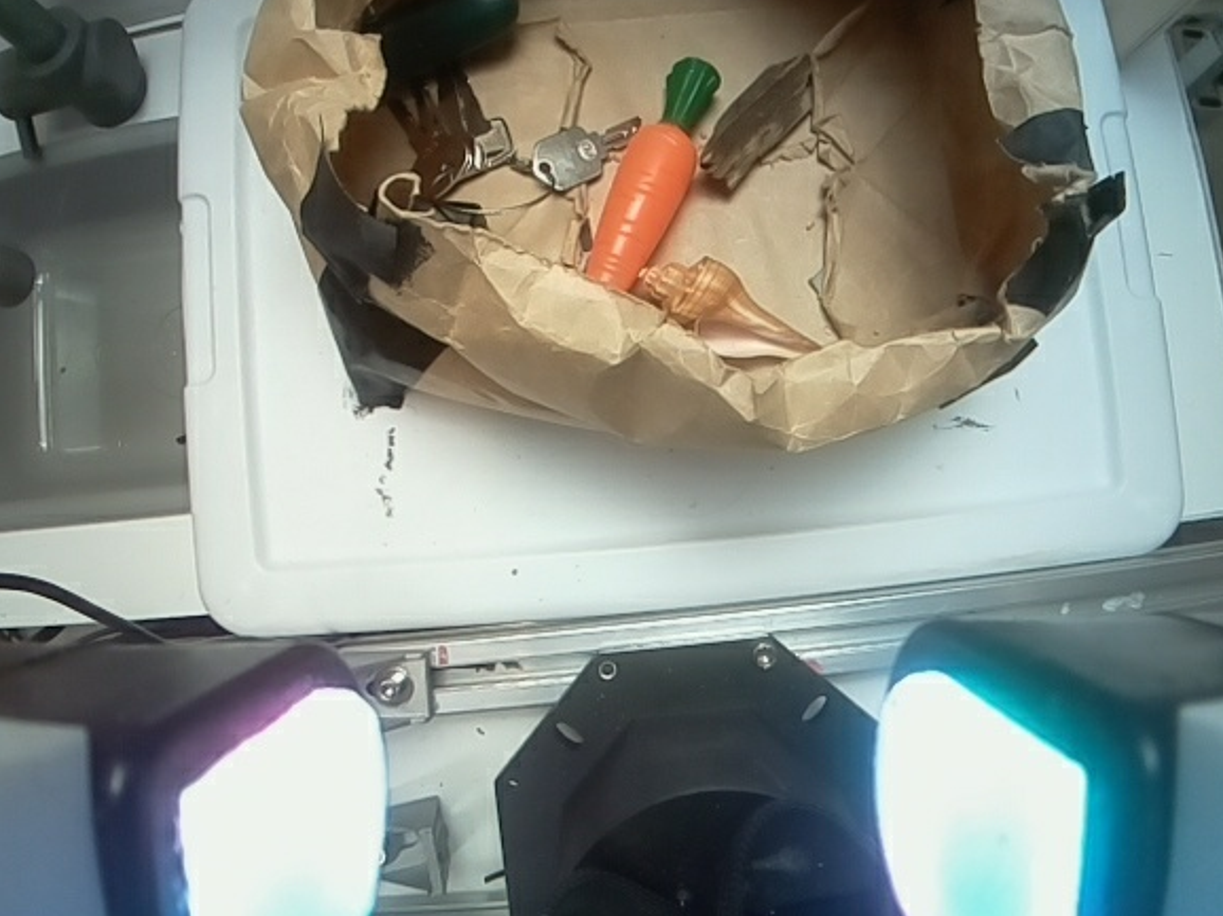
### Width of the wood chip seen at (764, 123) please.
approximately 23 millimeters

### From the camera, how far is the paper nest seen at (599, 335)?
approximately 181 millimeters

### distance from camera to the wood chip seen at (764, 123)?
approximately 283 millimeters

